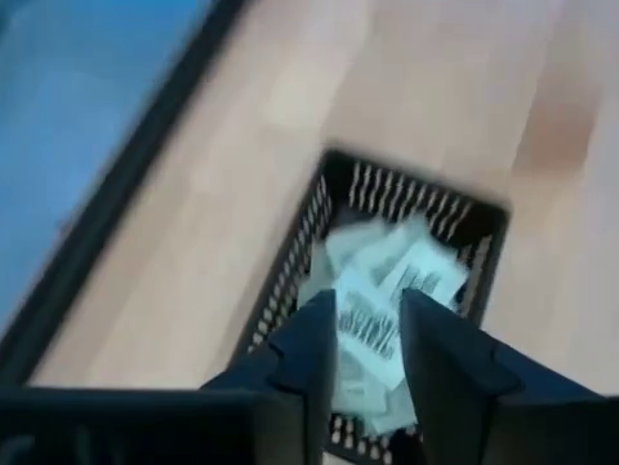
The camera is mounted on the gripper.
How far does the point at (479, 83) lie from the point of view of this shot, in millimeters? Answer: around 305 mm
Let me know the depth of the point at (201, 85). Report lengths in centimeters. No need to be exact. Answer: around 32 cm
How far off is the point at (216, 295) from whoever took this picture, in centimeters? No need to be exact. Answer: around 27 cm
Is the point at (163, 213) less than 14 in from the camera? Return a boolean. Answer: true
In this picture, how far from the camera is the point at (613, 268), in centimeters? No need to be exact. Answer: around 26 cm
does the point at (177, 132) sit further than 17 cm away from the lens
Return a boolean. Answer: true
